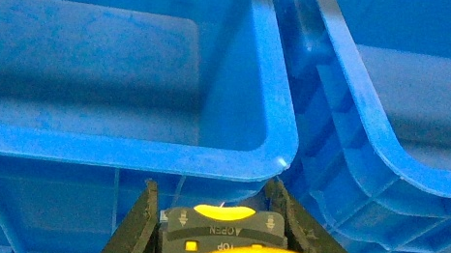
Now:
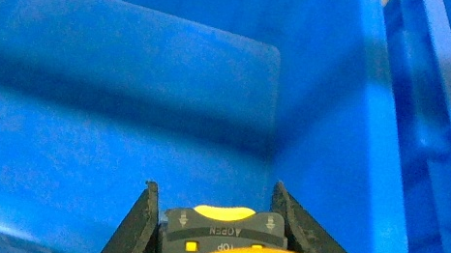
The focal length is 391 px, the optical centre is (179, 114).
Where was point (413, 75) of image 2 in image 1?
[296, 3]
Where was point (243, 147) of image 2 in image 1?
[172, 108]
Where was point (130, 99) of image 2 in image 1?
[58, 83]
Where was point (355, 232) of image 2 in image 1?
[255, 117]
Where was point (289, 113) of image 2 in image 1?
[208, 68]
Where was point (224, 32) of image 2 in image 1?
[141, 13]
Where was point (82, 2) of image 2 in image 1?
out of view
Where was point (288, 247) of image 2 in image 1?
on the gripper
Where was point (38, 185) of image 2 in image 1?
out of view
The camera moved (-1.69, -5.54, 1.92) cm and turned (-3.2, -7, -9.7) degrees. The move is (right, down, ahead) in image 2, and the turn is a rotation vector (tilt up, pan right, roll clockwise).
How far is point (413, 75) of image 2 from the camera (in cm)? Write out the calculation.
Same point in image 1: (296, 3)
Lens distortion: small
With the camera's turn undone = (296, 3) rotated by (3.2, 7, 9.7) degrees = (373, 0)
Shift in y = 0 − 75 = -75 px
Pixels from centre = 0 − 114 = -114 px
Depth = (focal length × move down − pixels from centre × move ahead) / shift = (391 × (-5.54) − (-114) × 1.92) / (-75) = (-2166.14 − (-218.88)) / (-75) = -1947.26 / (-75) = 26.0 cm
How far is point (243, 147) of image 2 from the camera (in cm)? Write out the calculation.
Same point in image 1: (172, 108)
Lens distortion: small
With the camera's turn undone = (172, 108) rotated by (3.2, 7, 9.7) degrees = (223, 89)
Shift in y = 89 − 147 = -58 px
Pixels from centre = 89 − 114 = -25 px
Depth = (focal length × move down − pixels from centre × move ahead) / shift = (391 × (-5.54) − (-25) × 1.92) / (-58) = (-2166.14 − (-48)) / (-58) = -2118.14 / (-58) = 36.5 cm
